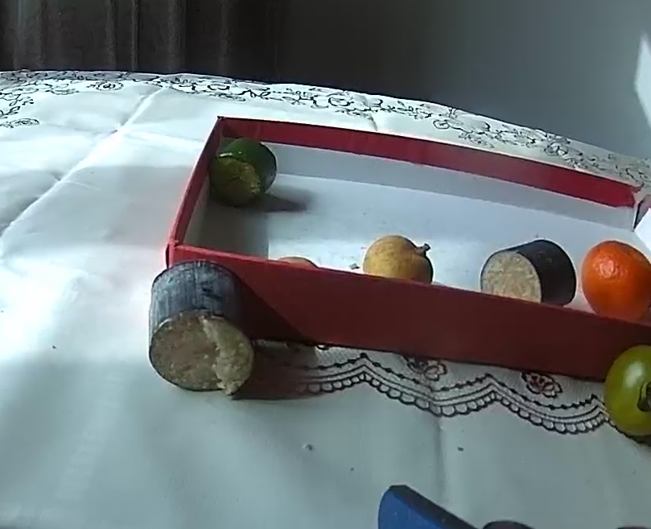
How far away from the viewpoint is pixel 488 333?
22.9 cm

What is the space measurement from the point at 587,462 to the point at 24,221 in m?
0.282

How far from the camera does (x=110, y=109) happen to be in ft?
1.570

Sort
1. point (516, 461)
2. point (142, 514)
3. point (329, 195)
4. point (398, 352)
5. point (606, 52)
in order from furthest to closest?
point (606, 52)
point (329, 195)
point (398, 352)
point (516, 461)
point (142, 514)

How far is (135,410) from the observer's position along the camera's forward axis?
0.182 meters

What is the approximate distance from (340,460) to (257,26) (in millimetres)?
1278

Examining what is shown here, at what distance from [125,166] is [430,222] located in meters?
0.192

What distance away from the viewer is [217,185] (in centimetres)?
32.3

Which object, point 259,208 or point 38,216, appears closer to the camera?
point 38,216

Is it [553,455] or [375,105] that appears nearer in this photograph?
[553,455]

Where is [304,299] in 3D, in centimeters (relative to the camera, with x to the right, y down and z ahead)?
(-0.8, 1.2, 21.9)

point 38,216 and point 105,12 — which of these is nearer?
point 38,216

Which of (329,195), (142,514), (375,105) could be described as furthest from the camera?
(375,105)

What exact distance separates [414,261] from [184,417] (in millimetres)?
119

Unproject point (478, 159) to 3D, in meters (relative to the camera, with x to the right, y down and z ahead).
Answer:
(0.106, -0.072, 0.396)

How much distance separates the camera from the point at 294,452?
17.9 cm

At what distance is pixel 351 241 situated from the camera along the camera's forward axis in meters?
0.312

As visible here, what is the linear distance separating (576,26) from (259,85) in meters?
0.774

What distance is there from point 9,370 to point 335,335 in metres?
0.122

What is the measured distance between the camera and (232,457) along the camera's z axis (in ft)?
0.566

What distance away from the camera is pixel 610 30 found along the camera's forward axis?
1.024 meters

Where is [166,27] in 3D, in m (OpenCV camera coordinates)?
(-0.251, -0.412, 0.950)

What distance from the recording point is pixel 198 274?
0.201 metres
